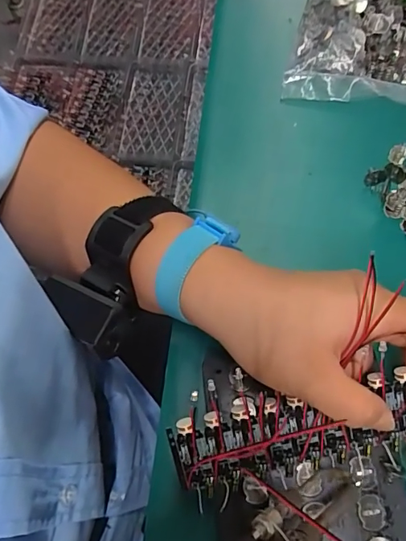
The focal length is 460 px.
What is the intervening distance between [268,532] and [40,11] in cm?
90.8

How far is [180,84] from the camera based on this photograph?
0.747 meters

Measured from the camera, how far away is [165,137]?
72.2 centimetres

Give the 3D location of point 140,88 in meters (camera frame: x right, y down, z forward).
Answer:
(-0.098, -0.297, 0.766)

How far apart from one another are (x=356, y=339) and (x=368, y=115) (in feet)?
0.697

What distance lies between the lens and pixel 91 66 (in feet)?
2.522

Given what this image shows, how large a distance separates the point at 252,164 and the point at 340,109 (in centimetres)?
8.4

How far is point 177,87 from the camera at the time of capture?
0.746 metres

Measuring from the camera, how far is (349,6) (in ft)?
1.226

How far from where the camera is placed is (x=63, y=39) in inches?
32.23

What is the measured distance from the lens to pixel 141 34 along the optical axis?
2.613 ft

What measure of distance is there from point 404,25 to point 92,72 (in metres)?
0.529

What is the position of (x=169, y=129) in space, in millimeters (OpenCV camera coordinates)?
(-48, -219, 722)

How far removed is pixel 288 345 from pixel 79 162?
7.70 inches

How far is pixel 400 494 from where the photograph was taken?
0.837ft

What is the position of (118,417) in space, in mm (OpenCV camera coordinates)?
(-67, 120, 377)

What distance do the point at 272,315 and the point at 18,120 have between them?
0.743 feet

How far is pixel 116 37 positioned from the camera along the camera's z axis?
0.818 m
